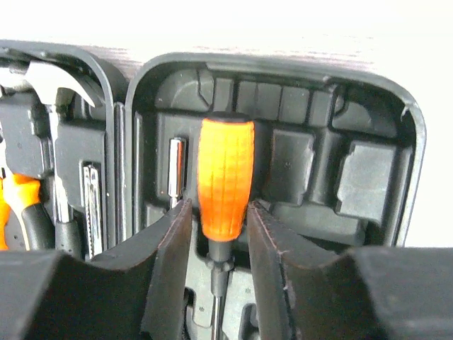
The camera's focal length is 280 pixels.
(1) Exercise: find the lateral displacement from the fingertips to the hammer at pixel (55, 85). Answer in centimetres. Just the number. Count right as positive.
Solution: -10
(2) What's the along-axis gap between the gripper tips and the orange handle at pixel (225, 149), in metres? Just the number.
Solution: 0.01
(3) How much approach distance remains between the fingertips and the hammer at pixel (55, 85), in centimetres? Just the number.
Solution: 6
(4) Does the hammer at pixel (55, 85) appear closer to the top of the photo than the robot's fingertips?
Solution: yes
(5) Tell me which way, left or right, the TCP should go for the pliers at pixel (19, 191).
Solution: left
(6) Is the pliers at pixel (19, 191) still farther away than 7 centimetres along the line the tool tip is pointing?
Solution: no
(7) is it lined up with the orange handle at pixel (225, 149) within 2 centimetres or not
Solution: no
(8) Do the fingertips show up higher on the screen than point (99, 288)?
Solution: yes
